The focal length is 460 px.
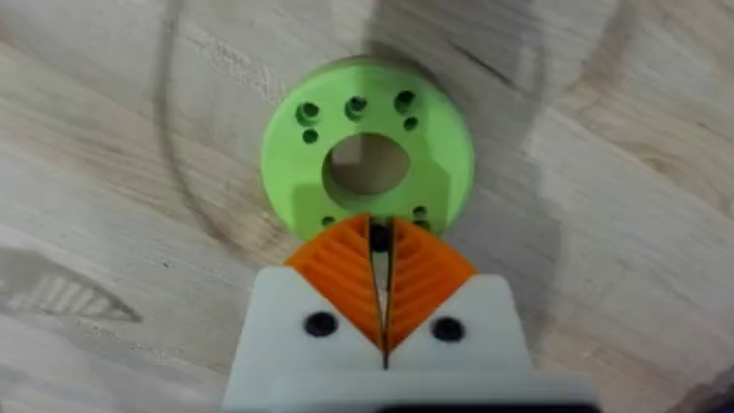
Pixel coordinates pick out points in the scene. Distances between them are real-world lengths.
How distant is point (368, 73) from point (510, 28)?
6.0cm

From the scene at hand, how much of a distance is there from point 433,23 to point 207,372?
23.2 centimetres

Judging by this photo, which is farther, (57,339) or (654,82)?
(57,339)

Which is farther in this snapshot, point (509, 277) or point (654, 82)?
point (509, 277)

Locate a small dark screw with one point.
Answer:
(379, 238)

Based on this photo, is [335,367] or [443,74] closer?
[335,367]

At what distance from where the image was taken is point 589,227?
8.71 inches

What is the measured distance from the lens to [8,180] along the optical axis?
0.717ft

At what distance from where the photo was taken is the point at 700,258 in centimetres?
22.8

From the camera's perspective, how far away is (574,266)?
233mm

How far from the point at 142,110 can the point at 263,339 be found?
123 millimetres

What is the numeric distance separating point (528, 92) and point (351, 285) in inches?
4.29

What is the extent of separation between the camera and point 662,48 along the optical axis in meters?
0.181

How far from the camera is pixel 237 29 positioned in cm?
18.3

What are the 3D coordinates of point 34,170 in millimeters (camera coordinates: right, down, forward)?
(-154, -17, 216)

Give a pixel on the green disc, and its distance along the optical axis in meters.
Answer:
(368, 163), 0.206 meters

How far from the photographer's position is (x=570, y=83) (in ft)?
0.620

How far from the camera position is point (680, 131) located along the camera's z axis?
19.7 centimetres

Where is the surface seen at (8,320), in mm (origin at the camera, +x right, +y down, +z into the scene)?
(-201, 64, 262)
